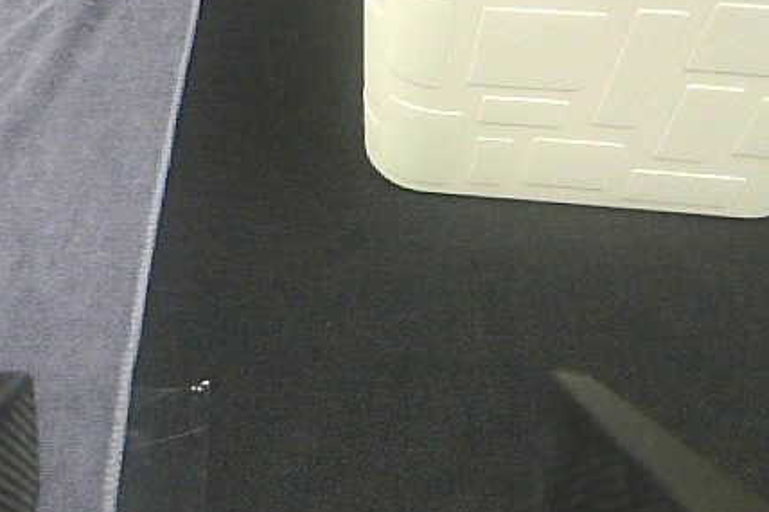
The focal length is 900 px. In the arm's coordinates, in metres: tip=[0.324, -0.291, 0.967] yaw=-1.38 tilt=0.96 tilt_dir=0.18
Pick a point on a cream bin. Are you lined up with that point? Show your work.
Cream bin: at (608, 20)
Where the gripper would land if lowered straight down: below the picture
Gap right in the picture ~ 0.127 m
Gap up in the picture ~ 0.206 m
Picture right, in the arm's axes = (cos(yaw), sin(yaw)) = (cos(-1.38), sin(-1.38)) = (0.190, -0.982)
Picture up, in the arm's axes = (-sin(yaw), cos(yaw)) = (0.982, 0.190)
Move = gap right * picture right + gap up * picture up = 0.127 * (0.190, -0.982) + 0.206 * (0.982, 0.190) = (0.226, -0.086) m
Goal = tip + move = (0.324, -0.291) + (0.226, -0.086) = (0.550, -0.377) m
Distance to move = sqrt(0.226**2 + (-0.086)**2) = 0.242 m
Lined up (within 0.02 m)? 0.242 >= 0.02, so no
